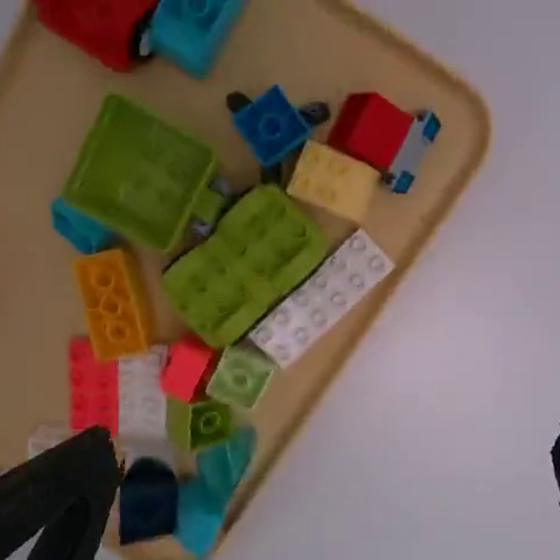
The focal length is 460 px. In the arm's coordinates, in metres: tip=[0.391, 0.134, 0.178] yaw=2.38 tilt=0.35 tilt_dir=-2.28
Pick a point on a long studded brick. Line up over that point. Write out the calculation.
Long studded brick: at (319, 298)
Spot straight below the gripper: (342, 309)
Offset right in the image ≈ -0.015 m
Offset up in the image ≈ 0.007 m
Image right, in the arm's axes = (cos(yaw), sin(yaw)) = (cos(2.38), sin(2.38)) = (-0.724, 0.690)
Image up, in the arm's axes = (-sin(yaw), cos(yaw)) = (-0.690, -0.724)
Move = offset right * image right + offset up * image up = -0.015 * (-0.724, 0.690) + 0.007 * (-0.690, -0.724) = (0.006, -0.015) m
Goal = tip + move = (0.391, 0.134) + (0.006, -0.015) = (0.397, 0.119) m
Distance to move = sqrt(0.006^2 + (-0.015)^2) = 0.016 m
Lined up already (within 0.02 m)? 0.016 < 0.02, so yes
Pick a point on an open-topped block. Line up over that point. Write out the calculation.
Open-topped block: at (140, 173)
Spot straight below the gripper: (342, 309)
Offset right in the image ≈ -0.108 m
Offset up in the image ≈ 0.080 m
Image right, in the arm's axes = (cos(yaw), sin(yaw)) = (cos(2.38), sin(2.38)) = (-0.724, 0.690)
Image up, in the arm's axes = (-sin(yaw), cos(yaw)) = (-0.690, -0.724)
Move = offset right * image right + offset up * image up = -0.108 * (-0.724, 0.690) + 0.080 * (-0.690, -0.724) = (0.023, -0.132) m
Goal = tip + move = (0.391, 0.134) + (0.023, -0.132) = (0.414, 0.002) m
Distance to move = sqrt(0.023^2 + (-0.132)^2) = 0.134 m
Lined up already (within 0.02 m)? 0.134 >= 0.02, so no
